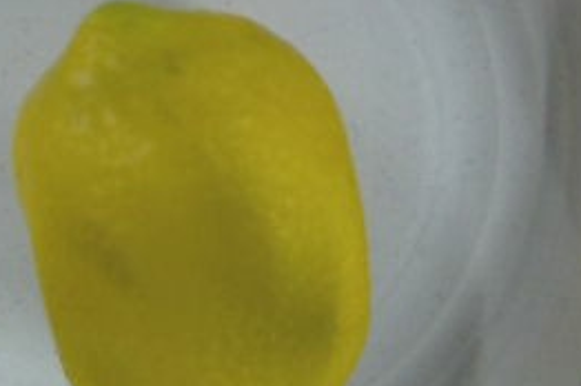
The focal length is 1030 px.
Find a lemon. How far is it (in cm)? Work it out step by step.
Position in the image: (187, 183)
Edge pixels: (37, 263), (357, 199)
Size in pixels = √((357 - 37)² + (263 - 199)²) = 326 px
Physical size ≈ 5.4 cm
Distance from the camera = focal length · physical size / size in pixels = 1030 · 5.4 / 326 = 17.1 cm
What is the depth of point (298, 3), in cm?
21.7
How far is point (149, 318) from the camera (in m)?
0.16
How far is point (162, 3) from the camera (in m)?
0.21
